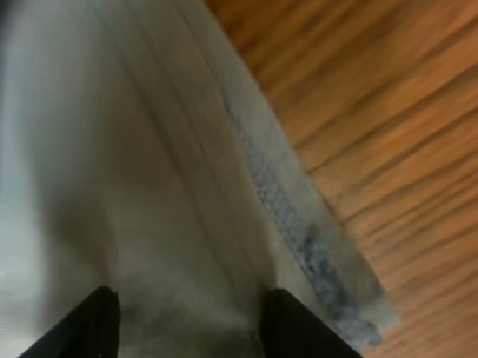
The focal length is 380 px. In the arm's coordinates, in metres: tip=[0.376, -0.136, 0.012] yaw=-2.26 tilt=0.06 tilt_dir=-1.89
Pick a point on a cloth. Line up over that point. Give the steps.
Cloth: pixel (55, 156)
Going straight down, the gripper lands at: (186, 270)
Offset right in the picture ~ -0.033 m
Offset up in the picture ~ 0.034 m
Picture right, in the arm's axes = (cos(yaw), sin(yaw)) = (cos(-2.26), sin(-2.26)) = (-0.636, -0.772)
Picture up, in the arm's axes = (-sin(yaw), cos(yaw)) = (0.772, -0.636)
Move = offset right * picture right + offset up * picture up = -0.033 * (-0.636, -0.772) + 0.034 * (0.772, -0.636) = (0.047, 0.004) m
Target = tip + move = (0.376, -0.136) + (0.047, 0.004) = (0.423, -0.132) m
Distance to move = sqrt(0.047**2 + 0.004**2) = 0.047 m
Lined up before the move (within 0.02 m)? 0.047 >= 0.02, so no
